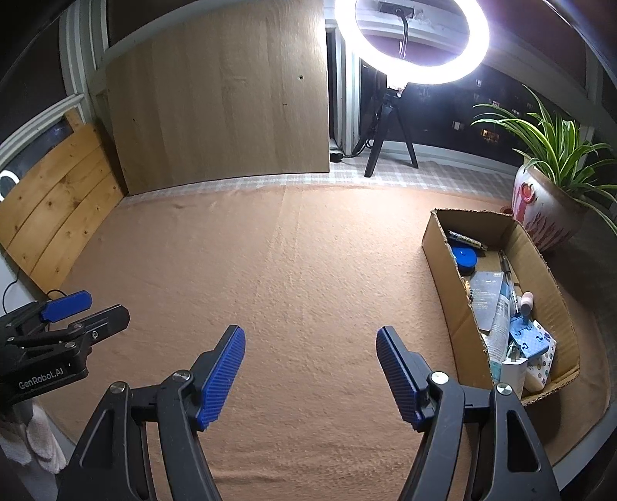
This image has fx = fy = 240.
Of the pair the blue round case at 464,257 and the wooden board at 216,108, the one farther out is the wooden board.
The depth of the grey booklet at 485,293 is 23.6 centimetres.
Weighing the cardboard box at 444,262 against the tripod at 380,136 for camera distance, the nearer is the cardboard box.
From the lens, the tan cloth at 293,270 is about 31.1 centimetres away.
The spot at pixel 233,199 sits 43.1 centimetres from the camera.
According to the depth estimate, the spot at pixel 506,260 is 26.8 centimetres from the camera.
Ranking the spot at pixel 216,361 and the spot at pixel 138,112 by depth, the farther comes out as the spot at pixel 138,112.
